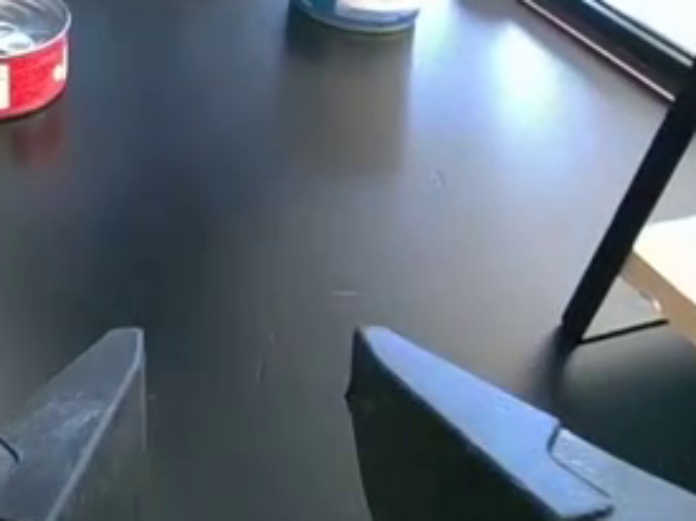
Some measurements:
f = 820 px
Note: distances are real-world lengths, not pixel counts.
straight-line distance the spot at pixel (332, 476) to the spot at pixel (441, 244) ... 132 millimeters
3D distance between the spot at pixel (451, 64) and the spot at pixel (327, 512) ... 317 millimeters
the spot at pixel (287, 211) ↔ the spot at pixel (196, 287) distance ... 65 millimeters
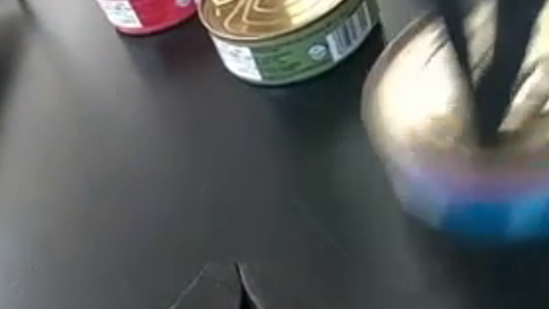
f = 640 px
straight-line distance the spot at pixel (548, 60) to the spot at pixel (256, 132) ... 125 millimeters
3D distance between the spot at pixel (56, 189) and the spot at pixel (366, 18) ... 175 millimeters
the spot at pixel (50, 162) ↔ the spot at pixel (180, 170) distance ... 84 millimeters
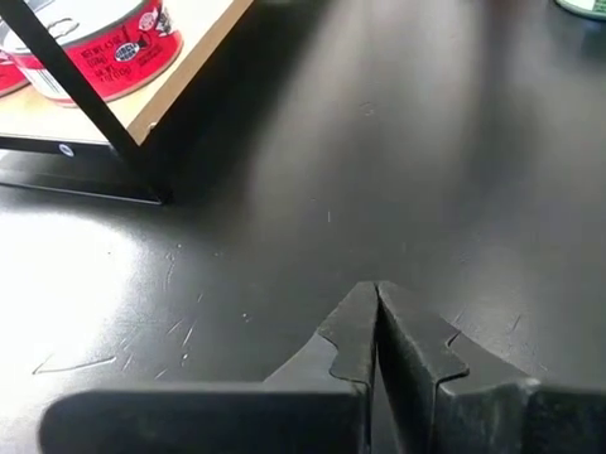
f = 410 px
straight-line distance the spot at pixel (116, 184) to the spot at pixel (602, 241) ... 248 millimeters
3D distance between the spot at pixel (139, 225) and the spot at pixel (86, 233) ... 31 millimeters
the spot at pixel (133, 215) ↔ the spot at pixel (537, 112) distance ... 219 millimeters
